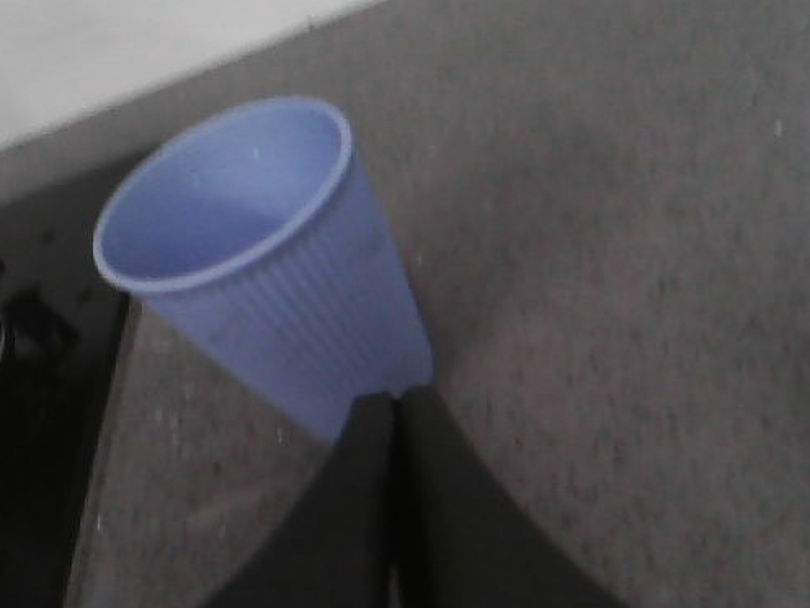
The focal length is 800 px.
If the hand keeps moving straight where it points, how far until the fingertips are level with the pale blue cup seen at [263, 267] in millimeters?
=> Roughly 87 millimetres.
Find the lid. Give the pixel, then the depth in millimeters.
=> The camera can't see the lid from here.
